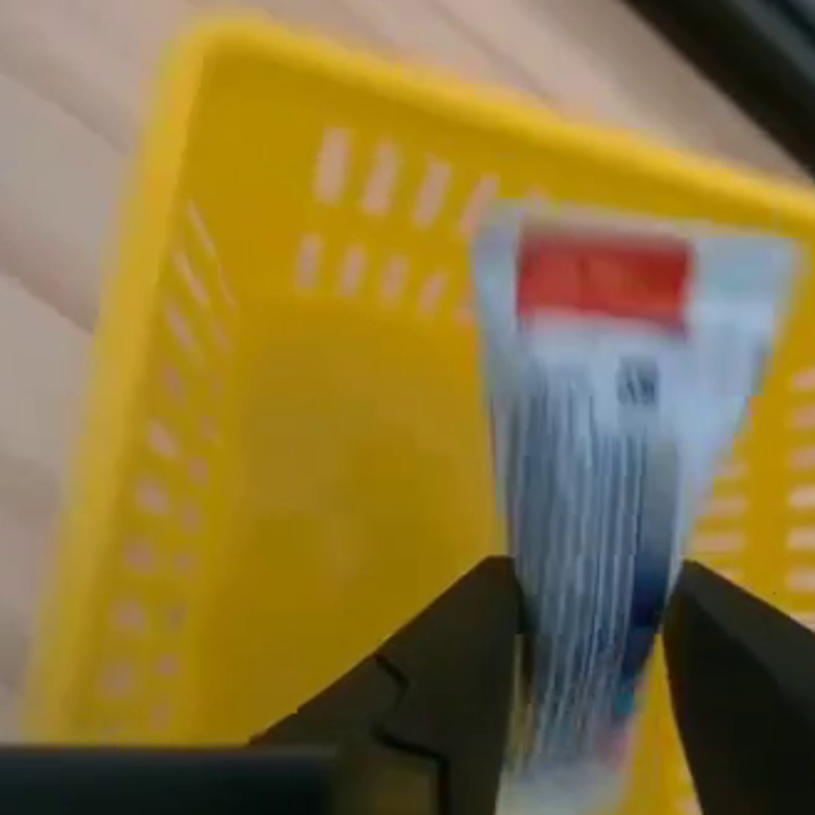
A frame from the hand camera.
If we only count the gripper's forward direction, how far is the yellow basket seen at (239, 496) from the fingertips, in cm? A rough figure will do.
3 centimetres in the pointing direction.

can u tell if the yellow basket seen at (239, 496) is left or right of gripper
My answer: left.

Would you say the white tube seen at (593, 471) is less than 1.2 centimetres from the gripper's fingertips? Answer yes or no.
No

